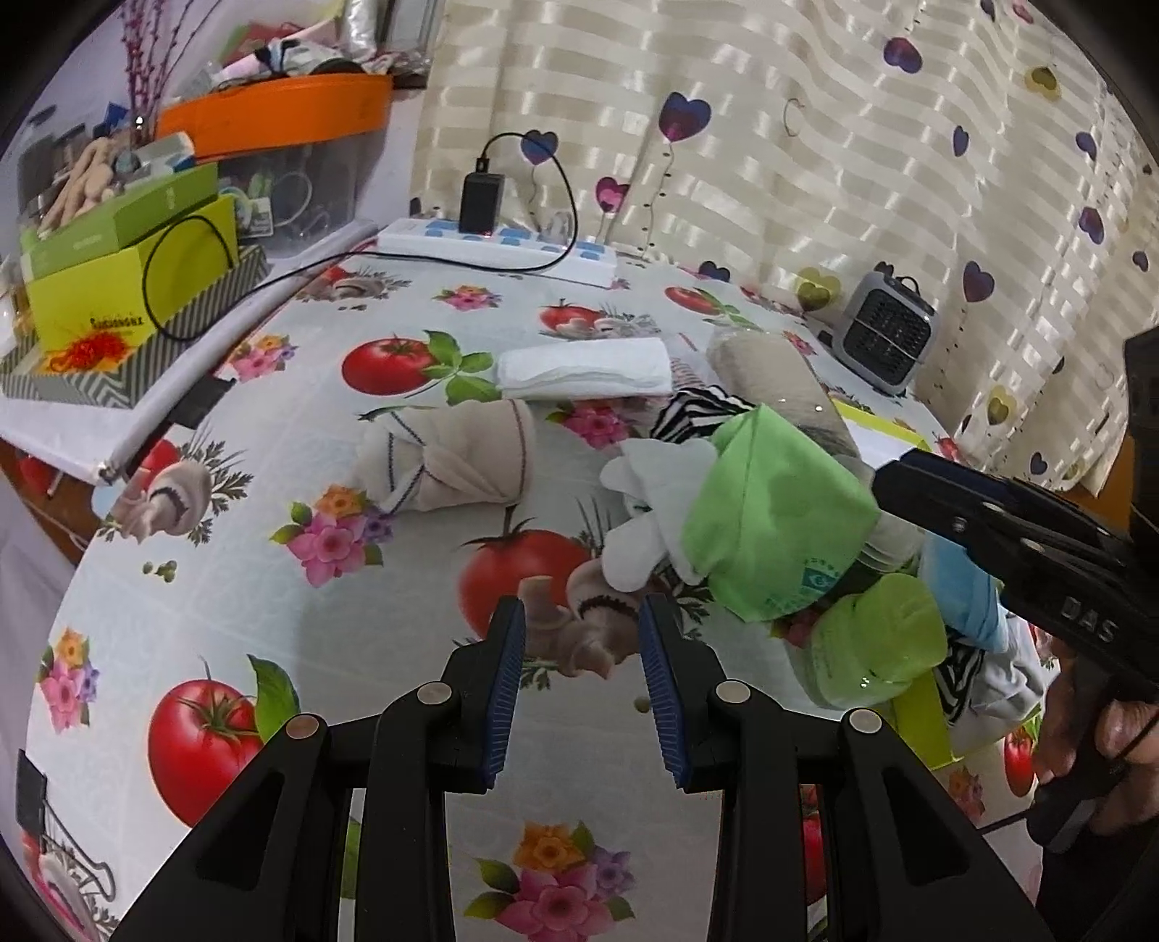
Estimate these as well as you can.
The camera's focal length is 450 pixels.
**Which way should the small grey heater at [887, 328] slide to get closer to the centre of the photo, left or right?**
Left.

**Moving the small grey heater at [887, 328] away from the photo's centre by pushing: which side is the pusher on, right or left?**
Left.

